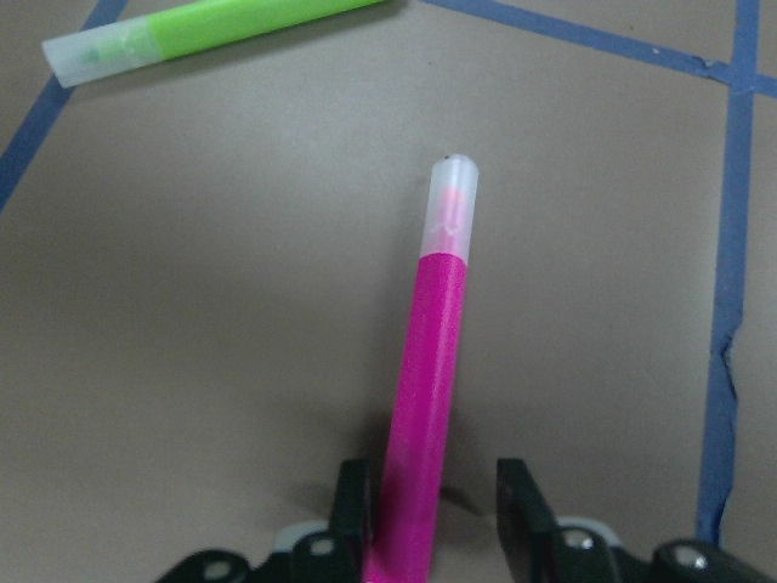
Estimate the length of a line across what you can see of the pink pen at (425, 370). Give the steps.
True span: about 1.5 cm
Edges: (402, 367), (453, 375)
Apparent span = sqrt((453 - 402)^2 + (375 - 367)^2) = 52 px
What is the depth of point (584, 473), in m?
0.165
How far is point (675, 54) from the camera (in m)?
0.223
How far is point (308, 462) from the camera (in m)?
0.162
